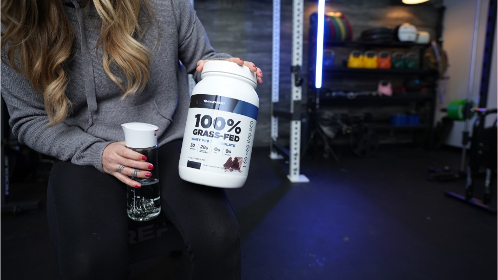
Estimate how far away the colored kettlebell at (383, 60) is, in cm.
356.1
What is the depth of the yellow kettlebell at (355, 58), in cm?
349.1
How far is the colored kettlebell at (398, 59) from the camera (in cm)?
362.9
